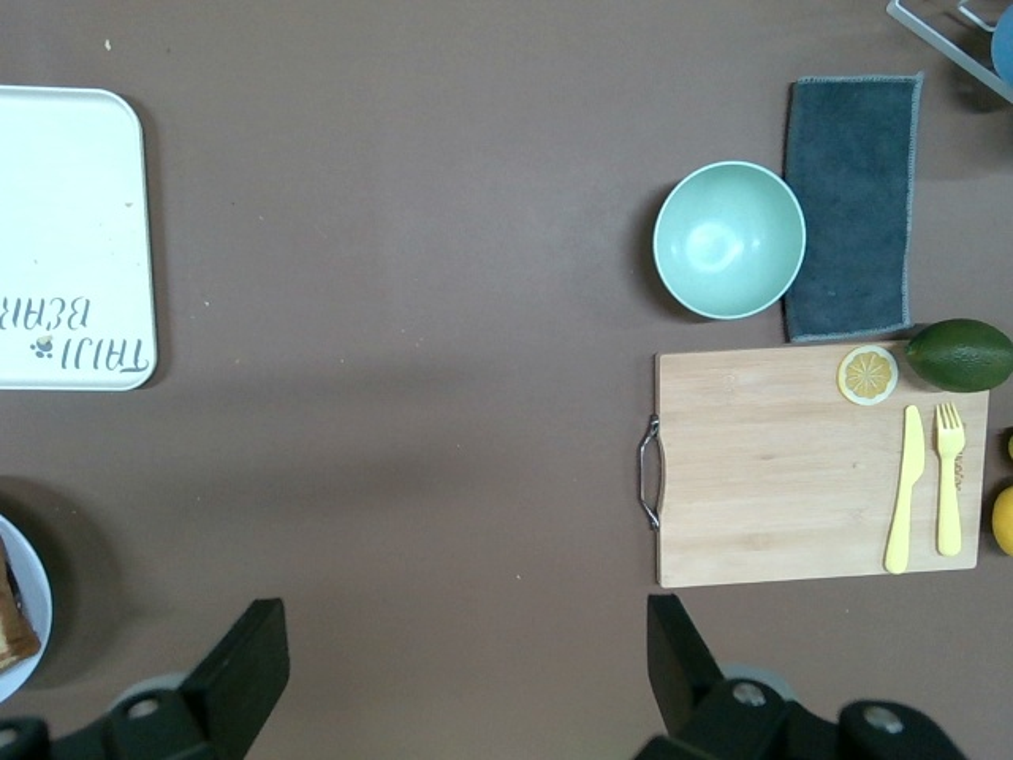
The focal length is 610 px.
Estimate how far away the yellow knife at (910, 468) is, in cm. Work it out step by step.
True span ≈ 16.7 cm
Edges: (896, 574), (918, 410)
Span in the image = √((918 - 896)² + (574 - 410)²) = 165 px
Depth = focal length × true span / span in the image = 610 × 16.7 / 165 = 61.7 cm
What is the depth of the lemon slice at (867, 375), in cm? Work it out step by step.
True span ≈ 5.8 cm
Edges: (846, 397), (890, 353)
Span in the image = √((890 - 846)² + (397 - 353)²) = 62 px
Depth = focal length × true span / span in the image = 610 × 5.8 / 62 = 57.1 cm
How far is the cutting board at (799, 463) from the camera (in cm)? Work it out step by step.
True span ≈ 32.3 cm
Edges: (663, 469), (984, 457)
Span in the image = √((984 - 663)² + (469 - 457)²) = 321 px
Depth = focal length × true span / span in the image = 610 × 32.3 / 321 = 61.4 cm
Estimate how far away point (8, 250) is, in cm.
55.3
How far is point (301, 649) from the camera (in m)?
0.618
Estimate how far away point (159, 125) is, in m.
0.542
